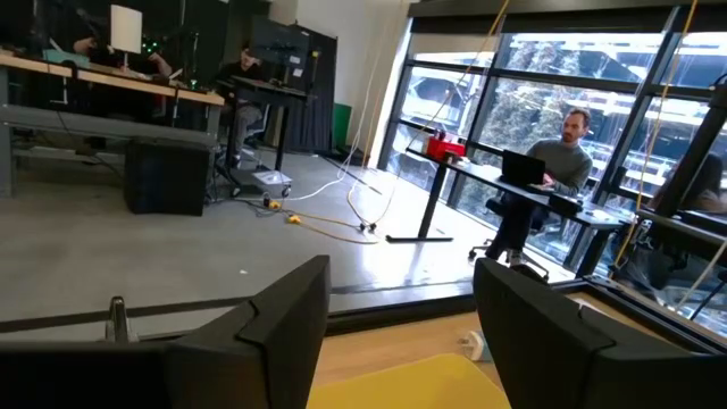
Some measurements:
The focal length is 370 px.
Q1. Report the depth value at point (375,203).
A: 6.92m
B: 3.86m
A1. B: 3.86m

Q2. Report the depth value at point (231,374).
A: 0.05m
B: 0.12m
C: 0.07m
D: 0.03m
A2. A: 0.05m

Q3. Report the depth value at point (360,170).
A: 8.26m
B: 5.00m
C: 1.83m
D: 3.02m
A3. B: 5.00m

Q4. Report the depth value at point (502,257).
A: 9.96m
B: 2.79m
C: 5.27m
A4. B: 2.79m

